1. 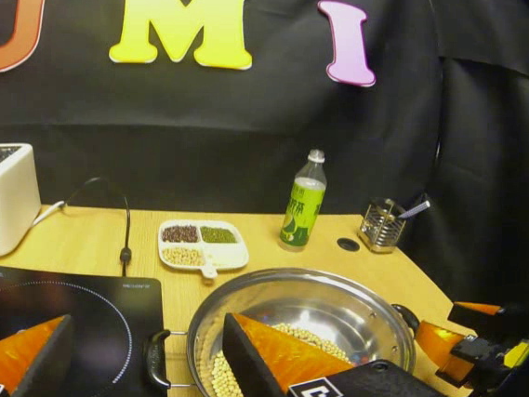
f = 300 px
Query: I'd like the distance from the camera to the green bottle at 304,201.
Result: 51.5 cm.
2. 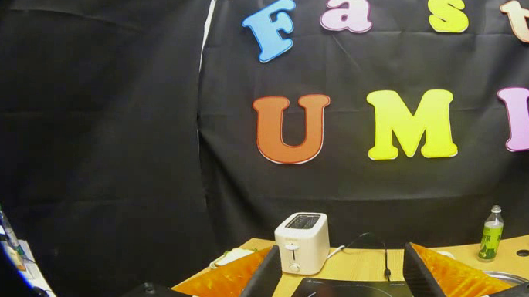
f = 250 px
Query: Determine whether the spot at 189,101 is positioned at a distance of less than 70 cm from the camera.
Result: No.
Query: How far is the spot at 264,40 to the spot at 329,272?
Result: 104.0 cm.
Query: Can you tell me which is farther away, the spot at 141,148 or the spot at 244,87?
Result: The spot at 244,87.
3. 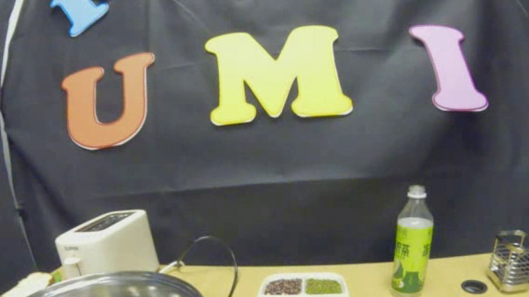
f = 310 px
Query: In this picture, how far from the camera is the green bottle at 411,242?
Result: 42.0 cm.
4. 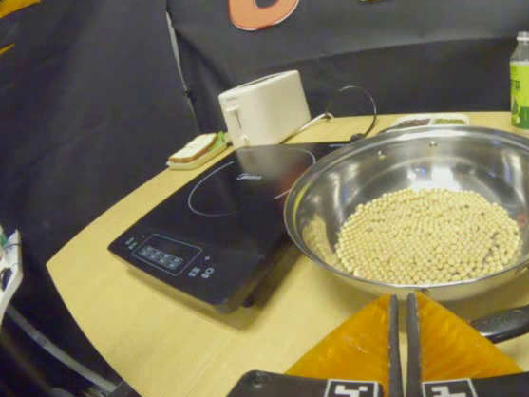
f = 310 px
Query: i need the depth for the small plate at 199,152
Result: 72.1 cm.
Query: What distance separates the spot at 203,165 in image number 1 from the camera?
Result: 71.7 cm.
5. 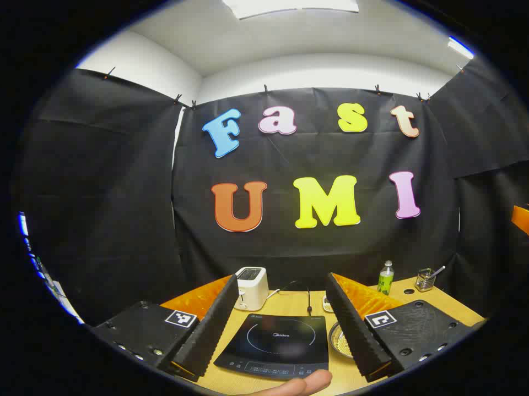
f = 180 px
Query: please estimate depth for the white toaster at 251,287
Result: 54.7 cm.
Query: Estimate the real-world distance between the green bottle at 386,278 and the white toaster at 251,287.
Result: 50.2 cm.
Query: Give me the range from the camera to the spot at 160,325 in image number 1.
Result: 27.4 cm.
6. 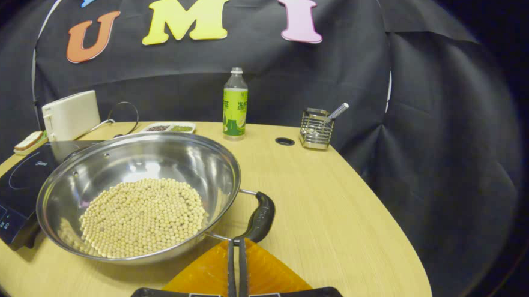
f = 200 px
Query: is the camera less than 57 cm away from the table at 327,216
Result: Yes.
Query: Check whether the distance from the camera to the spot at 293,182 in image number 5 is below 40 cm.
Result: No.
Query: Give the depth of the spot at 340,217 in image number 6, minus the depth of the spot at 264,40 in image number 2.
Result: -74.7 cm.
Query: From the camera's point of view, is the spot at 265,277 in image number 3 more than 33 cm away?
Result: Yes.
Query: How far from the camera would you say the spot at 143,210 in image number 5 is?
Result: 77.9 cm.
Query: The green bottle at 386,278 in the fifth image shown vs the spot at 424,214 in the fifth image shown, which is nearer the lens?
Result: The green bottle at 386,278 in the fifth image shown.
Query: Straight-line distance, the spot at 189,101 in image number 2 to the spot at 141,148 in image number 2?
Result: 31.1 cm.
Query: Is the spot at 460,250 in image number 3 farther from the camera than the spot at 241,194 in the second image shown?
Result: No.
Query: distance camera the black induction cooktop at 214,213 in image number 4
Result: 37.4 cm.
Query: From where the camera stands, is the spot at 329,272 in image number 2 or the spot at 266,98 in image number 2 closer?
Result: The spot at 329,272 in image number 2.
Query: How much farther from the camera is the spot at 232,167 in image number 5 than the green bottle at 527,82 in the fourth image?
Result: 64.3 cm.
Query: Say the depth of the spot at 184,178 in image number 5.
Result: 99.6 cm.
